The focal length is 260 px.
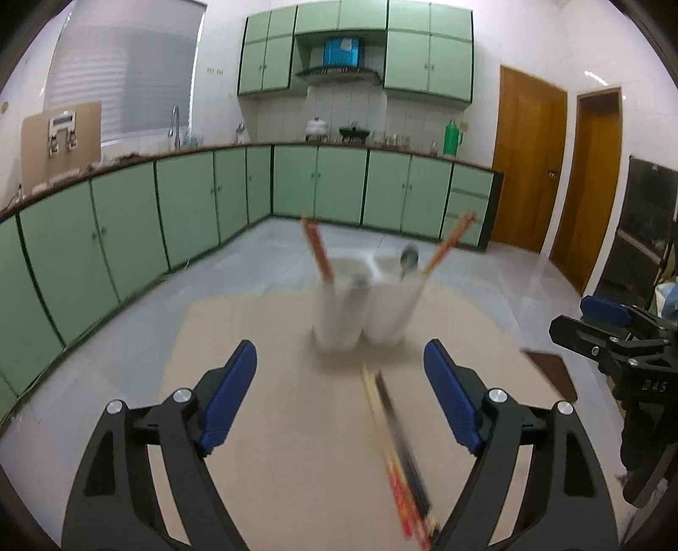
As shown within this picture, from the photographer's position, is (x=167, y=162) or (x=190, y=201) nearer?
(x=167, y=162)

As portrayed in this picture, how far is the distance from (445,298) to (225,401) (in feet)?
1.65

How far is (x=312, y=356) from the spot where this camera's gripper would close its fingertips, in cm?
23.9

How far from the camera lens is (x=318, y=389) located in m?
0.30

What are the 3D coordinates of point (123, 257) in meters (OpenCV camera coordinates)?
(-1.160, -0.112, 1.034)

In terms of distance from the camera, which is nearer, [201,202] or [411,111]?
[201,202]

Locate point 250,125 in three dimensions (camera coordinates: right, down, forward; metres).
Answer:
(-1.057, -1.789, 2.542)

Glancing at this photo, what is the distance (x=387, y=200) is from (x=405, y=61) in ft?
4.39

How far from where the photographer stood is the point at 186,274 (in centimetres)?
148.3

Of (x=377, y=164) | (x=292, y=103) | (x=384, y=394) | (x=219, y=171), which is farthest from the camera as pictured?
(x=292, y=103)

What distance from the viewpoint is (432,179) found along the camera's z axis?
2002 mm

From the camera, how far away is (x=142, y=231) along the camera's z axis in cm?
113.1

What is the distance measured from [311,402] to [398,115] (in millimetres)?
2756

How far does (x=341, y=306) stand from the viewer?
12.43 inches

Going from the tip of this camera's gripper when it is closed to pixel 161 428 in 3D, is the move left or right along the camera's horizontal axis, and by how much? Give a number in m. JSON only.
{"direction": "left", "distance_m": 0.052}

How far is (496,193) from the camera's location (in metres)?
1.87

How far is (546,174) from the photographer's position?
2.02 metres

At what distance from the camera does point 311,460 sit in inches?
8.60

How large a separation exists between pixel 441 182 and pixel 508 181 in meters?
0.99

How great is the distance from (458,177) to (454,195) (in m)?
0.16

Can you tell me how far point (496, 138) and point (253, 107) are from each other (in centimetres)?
274.8

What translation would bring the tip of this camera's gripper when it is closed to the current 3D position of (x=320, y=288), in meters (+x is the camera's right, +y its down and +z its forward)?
(-0.023, -0.022, 0.175)

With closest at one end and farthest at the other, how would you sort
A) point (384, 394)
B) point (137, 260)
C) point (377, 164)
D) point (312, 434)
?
point (312, 434) < point (384, 394) < point (137, 260) < point (377, 164)

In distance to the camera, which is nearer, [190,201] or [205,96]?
[190,201]

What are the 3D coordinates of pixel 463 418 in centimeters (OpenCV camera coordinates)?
(4.1, 4.7, 7.0)

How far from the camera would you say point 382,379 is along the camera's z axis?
323 millimetres

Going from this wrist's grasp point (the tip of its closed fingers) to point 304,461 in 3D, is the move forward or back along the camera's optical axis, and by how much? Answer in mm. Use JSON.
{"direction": "forward", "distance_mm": 86}
